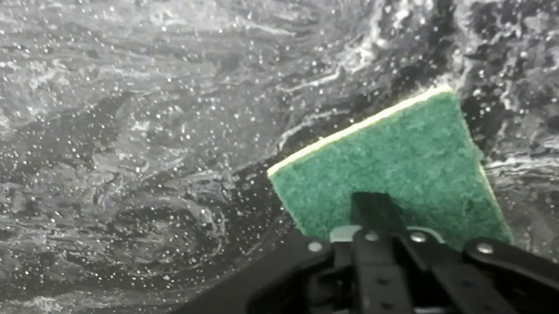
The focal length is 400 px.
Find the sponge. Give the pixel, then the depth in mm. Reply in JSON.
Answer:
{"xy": [390, 153], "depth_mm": 155}

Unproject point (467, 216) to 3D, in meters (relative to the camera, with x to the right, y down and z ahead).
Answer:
(0.076, 0.024, 0.157)

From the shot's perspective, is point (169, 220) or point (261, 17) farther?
point (169, 220)

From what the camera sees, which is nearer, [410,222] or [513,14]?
[513,14]

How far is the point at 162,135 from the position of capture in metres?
0.190

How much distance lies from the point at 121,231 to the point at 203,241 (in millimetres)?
45

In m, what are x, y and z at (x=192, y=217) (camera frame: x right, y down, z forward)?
(-0.043, 0.030, 0.202)

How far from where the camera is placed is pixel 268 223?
0.194 meters

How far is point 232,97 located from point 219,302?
101 mm

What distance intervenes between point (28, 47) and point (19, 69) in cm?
1.2

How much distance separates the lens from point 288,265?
10.9 cm

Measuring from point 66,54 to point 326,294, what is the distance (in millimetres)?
154

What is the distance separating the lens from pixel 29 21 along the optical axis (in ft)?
0.608

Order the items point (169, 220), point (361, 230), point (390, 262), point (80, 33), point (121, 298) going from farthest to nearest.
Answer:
1. point (121, 298)
2. point (169, 220)
3. point (80, 33)
4. point (361, 230)
5. point (390, 262)

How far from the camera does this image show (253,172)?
186mm

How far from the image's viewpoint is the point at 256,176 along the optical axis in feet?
0.613

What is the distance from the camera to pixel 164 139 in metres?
0.191

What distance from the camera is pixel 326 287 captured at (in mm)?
121
